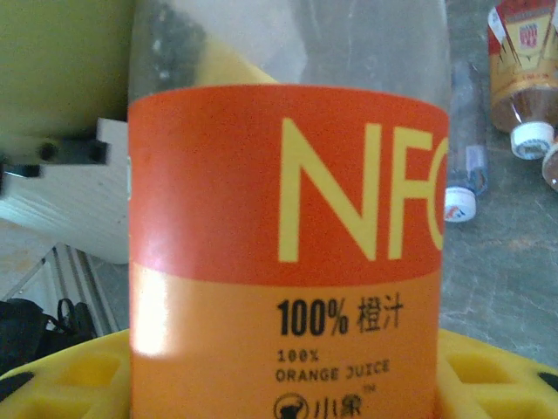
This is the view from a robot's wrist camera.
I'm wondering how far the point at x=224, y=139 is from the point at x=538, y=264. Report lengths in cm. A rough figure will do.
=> Approximately 32 centimetres.
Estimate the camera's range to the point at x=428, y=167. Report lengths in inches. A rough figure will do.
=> Approximately 2 inches.
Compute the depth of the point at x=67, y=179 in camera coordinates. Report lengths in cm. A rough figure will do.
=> Approximately 40 centimetres.
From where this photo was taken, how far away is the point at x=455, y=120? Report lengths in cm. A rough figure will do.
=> Approximately 33 centimetres.
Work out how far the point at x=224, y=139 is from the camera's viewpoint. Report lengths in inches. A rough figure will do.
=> Approximately 2 inches.
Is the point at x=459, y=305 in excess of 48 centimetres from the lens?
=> No.
